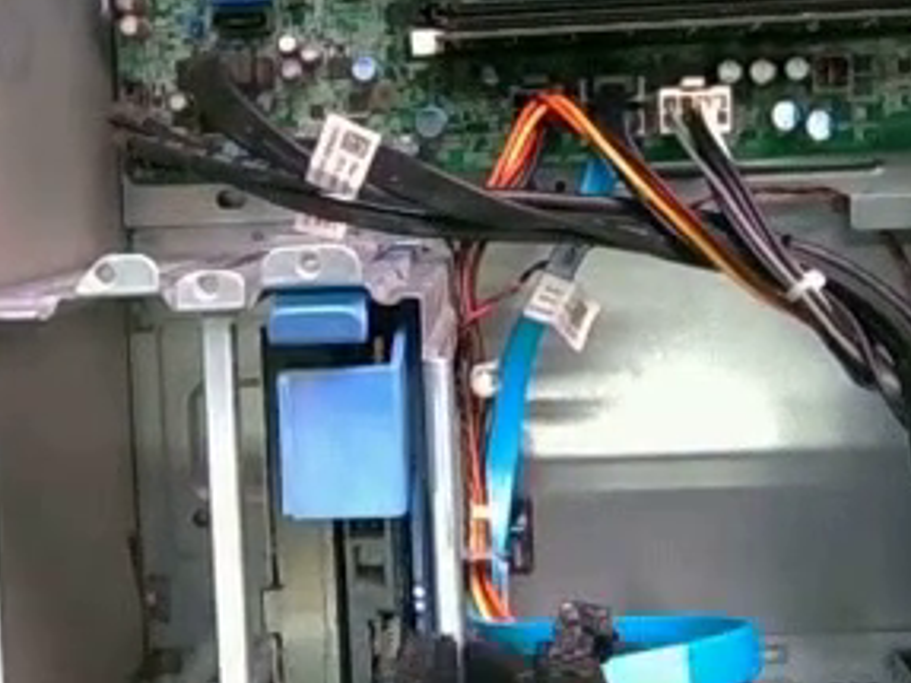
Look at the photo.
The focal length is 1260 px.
the blue block at (341, 420) est. width: 22 mm
depth reading for the blue block at (341, 420): 217 mm
